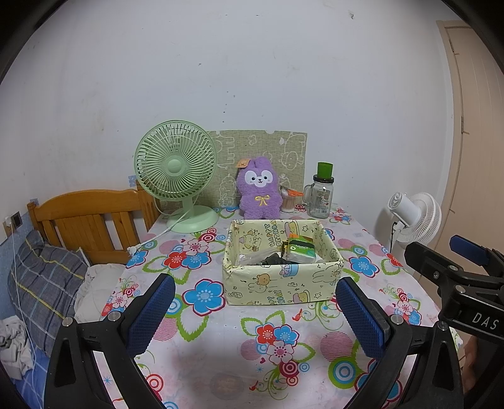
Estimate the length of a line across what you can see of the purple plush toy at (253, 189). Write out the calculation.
Real size ≈ 13.0 cm
Edge pixels: (239, 192), (279, 186)
Apparent size = sqrt((279 - 239)^2 + (192 - 186)^2) = 40 px
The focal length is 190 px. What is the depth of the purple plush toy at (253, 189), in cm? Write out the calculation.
Depth = focal length * real size / apparent size = 190 * 13.0 / 40 = 61.8 cm
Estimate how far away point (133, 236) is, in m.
0.700
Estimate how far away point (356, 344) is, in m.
0.234
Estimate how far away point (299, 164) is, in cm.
69.2
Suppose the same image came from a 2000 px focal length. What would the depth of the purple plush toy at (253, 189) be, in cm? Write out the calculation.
Depth = focal length * real size / apparent size = 2000 * 13.0 / 40 = 650.0 cm
